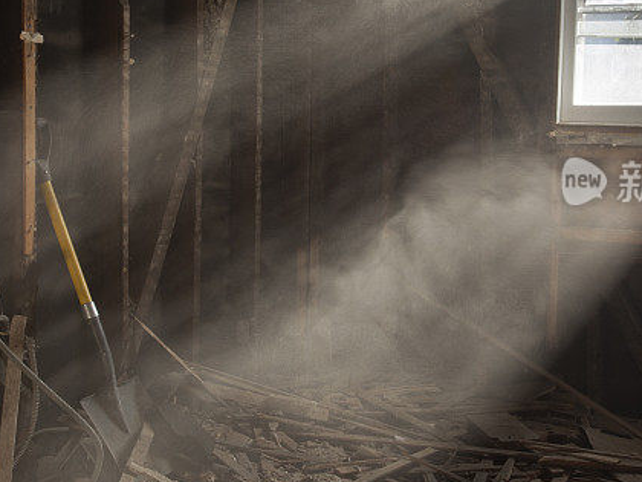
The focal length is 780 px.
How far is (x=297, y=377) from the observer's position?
514 centimetres

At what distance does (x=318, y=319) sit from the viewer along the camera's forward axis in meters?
5.31

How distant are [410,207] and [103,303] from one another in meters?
2.14

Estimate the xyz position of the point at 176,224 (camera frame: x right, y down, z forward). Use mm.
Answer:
(-870, -104, 4649)

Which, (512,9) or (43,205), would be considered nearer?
(43,205)

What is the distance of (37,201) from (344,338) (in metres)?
2.39

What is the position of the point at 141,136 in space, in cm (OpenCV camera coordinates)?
(-102, -59, 432)

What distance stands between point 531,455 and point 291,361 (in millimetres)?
1773

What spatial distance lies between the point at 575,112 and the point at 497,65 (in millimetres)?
561

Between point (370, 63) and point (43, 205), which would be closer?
point (43, 205)

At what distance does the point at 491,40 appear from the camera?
16.3 feet

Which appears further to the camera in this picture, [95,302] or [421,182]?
[421,182]

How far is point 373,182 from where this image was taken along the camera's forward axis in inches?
207

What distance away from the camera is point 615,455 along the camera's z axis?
4.10 meters

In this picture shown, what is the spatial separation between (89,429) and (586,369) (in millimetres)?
3099

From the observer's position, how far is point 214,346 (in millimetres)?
5007

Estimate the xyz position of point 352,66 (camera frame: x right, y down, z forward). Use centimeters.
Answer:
(21, -118, 520)

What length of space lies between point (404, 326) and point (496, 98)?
5.30ft

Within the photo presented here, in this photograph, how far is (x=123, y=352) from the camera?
4.14m

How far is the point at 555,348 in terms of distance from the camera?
5.01 meters

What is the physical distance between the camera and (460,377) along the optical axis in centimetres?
515
